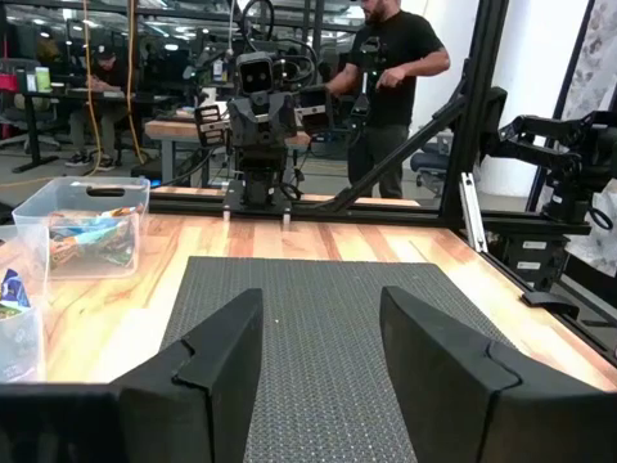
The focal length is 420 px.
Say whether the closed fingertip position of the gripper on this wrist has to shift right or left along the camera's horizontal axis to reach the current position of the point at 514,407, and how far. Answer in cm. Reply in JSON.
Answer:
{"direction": "right", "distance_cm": 2.3}

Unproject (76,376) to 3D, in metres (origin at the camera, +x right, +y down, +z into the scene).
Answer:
(-0.191, 0.119, 0.330)

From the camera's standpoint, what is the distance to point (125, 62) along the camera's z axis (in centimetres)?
364.8

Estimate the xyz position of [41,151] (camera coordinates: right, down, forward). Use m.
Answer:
(-2.720, -0.821, 4.084)

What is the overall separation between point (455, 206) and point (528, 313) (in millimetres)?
312

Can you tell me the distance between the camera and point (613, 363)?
42.1cm

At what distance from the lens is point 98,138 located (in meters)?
3.87

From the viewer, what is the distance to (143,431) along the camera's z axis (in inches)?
1.42

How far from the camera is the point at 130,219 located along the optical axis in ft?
1.72

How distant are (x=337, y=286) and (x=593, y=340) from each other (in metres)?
0.28

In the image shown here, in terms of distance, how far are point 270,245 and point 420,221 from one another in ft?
1.03

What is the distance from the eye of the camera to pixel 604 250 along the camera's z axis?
2484mm

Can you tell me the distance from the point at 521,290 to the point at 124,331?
1.632 feet

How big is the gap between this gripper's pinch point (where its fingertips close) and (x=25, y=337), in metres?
0.27

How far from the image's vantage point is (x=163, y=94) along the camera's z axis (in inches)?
144.64

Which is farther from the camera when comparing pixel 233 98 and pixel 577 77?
pixel 577 77

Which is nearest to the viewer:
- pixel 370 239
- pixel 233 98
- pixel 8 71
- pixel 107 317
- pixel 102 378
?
pixel 102 378

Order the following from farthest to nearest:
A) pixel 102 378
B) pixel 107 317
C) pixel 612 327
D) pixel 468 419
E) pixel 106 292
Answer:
pixel 612 327 > pixel 106 292 > pixel 107 317 > pixel 102 378 > pixel 468 419

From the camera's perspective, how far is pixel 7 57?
3556 mm

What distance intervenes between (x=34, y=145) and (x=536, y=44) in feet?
14.40

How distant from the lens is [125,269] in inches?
20.08

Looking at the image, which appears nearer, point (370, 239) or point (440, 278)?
point (440, 278)

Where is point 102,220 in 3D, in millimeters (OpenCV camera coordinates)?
(-264, -14, 517)

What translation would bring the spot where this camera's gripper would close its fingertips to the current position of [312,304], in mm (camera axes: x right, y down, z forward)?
(0, 63, 370)

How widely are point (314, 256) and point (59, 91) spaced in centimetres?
396.2

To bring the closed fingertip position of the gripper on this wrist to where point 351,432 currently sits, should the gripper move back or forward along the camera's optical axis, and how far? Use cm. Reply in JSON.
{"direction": "forward", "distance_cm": 19.8}
